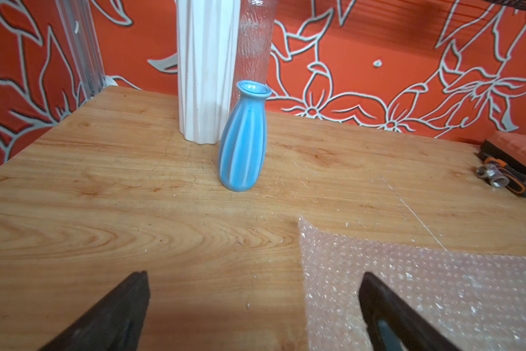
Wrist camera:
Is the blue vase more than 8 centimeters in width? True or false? False.
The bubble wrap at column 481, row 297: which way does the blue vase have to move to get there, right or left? Right.
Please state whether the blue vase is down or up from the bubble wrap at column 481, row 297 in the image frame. Up.
